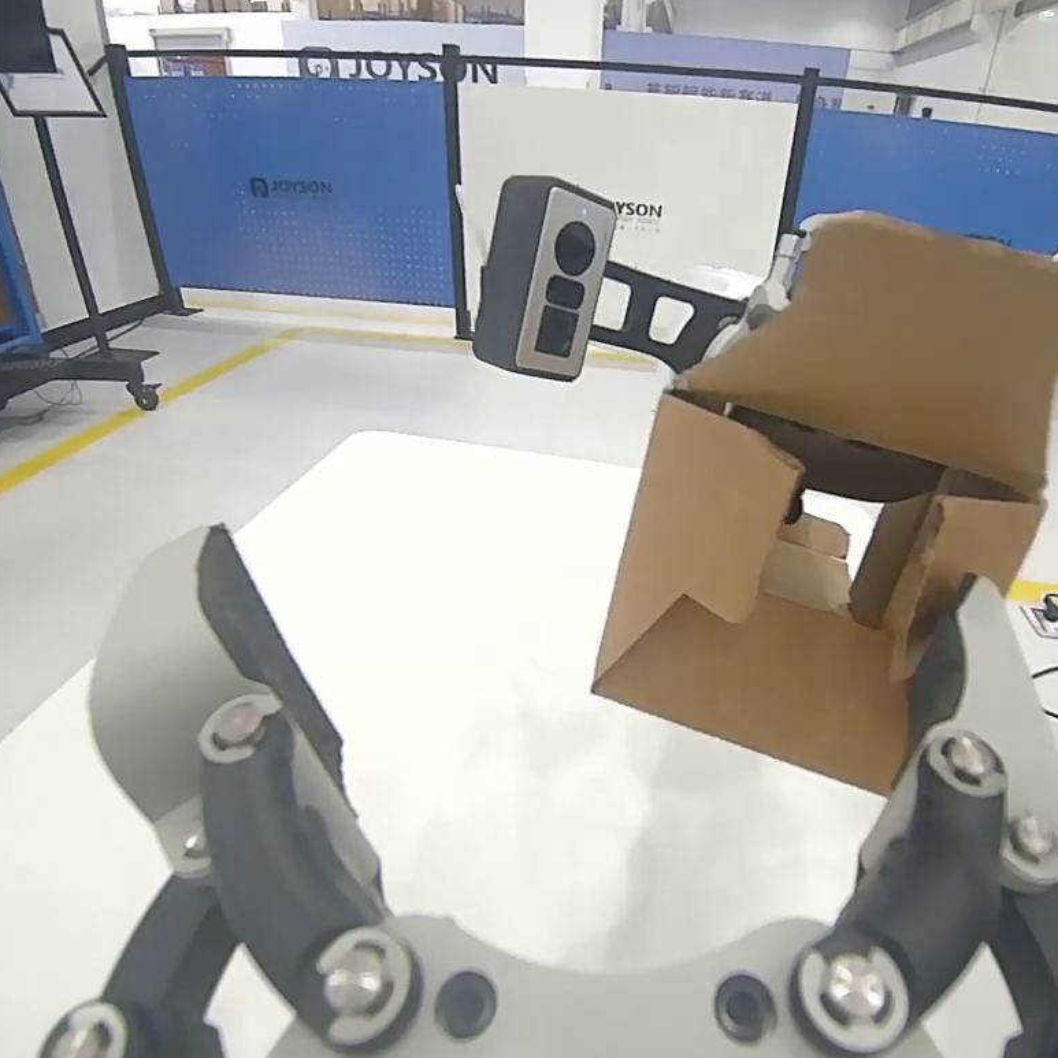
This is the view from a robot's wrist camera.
What width must the gripper clear to close on the carton located at (920, 345) (m)?
About 0.077 m
